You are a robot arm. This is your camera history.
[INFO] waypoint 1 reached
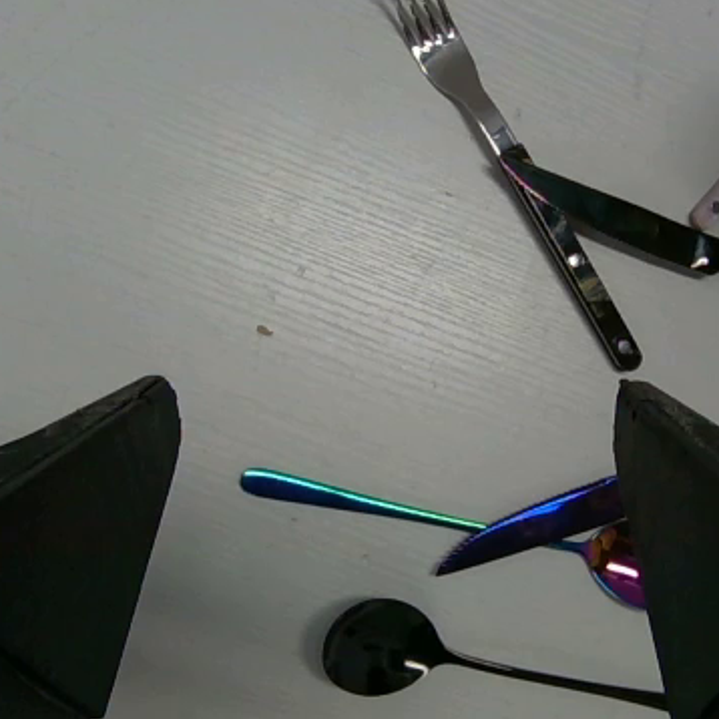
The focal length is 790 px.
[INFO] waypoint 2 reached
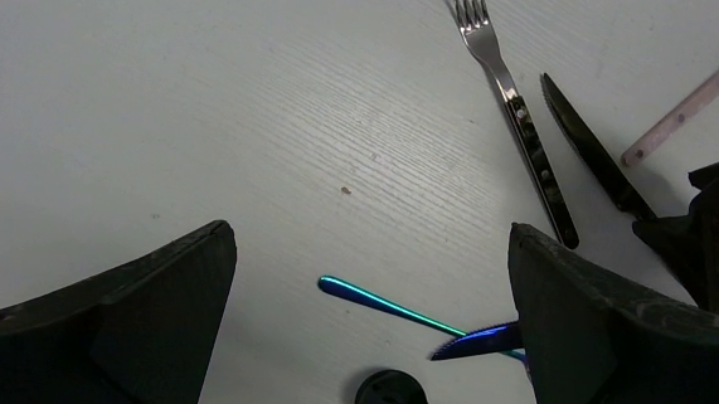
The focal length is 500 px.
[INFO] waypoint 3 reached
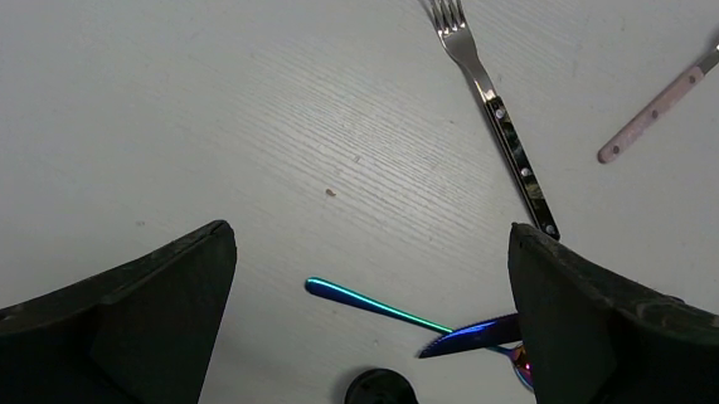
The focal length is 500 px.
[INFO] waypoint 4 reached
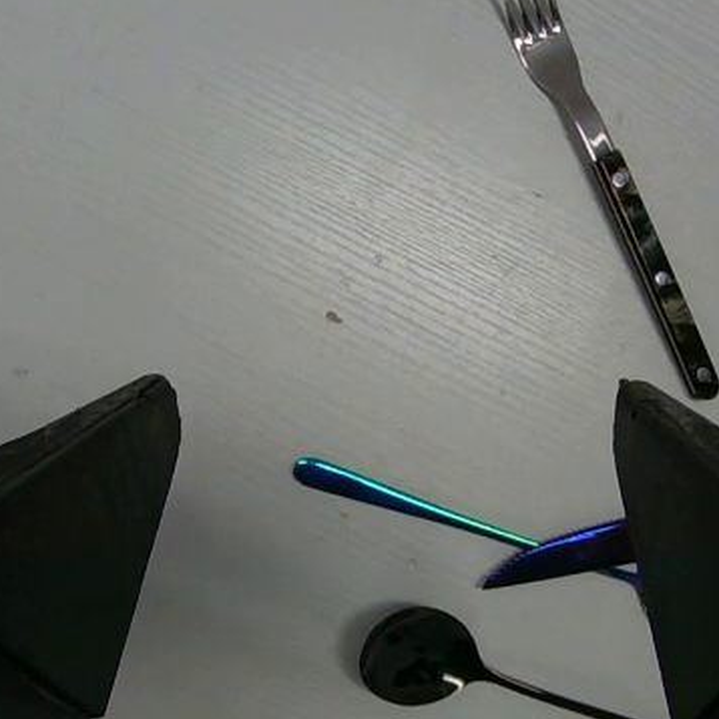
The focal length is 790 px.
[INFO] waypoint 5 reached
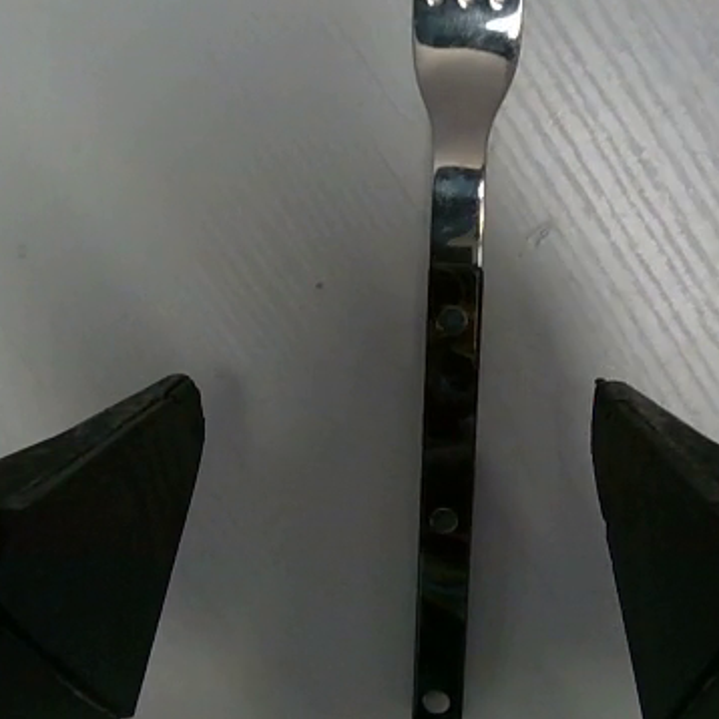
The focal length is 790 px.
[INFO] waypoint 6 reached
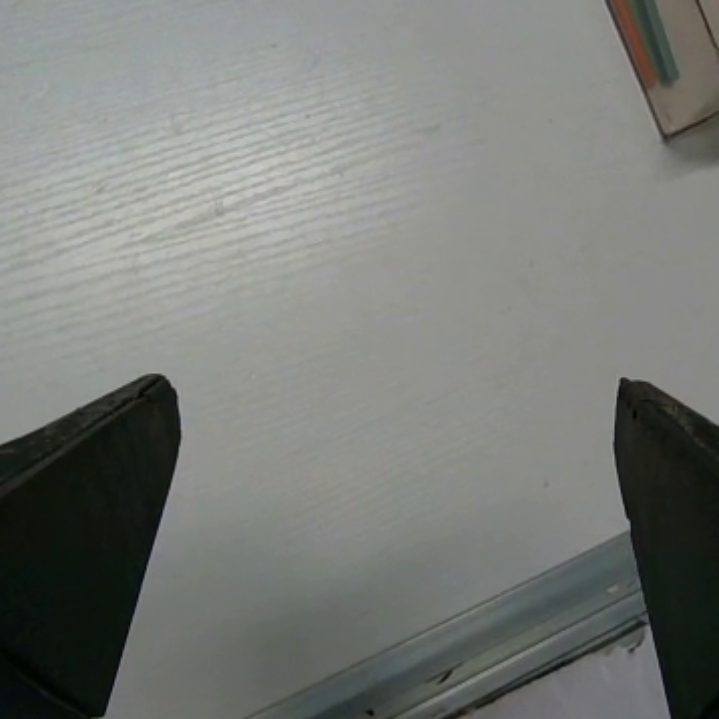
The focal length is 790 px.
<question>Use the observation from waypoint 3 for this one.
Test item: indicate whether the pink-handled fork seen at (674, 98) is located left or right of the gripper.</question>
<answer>right</answer>
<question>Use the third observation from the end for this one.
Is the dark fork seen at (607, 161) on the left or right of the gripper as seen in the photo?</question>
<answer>right</answer>
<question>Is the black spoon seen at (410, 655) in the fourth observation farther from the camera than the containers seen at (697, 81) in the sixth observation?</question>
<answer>no</answer>
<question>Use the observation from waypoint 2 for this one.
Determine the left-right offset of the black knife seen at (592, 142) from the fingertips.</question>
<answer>right 15.5cm</answer>
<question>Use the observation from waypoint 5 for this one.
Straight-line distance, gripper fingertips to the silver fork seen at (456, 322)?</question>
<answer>approx. 3.4cm</answer>
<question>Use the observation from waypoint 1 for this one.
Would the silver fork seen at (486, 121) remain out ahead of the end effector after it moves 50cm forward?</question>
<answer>no</answer>
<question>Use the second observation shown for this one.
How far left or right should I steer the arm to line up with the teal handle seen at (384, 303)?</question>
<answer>right 0.3cm</answer>
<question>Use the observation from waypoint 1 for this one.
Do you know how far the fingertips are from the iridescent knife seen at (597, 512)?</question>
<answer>approx. 23.4cm</answer>
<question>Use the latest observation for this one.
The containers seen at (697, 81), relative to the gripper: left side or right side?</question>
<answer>right</answer>
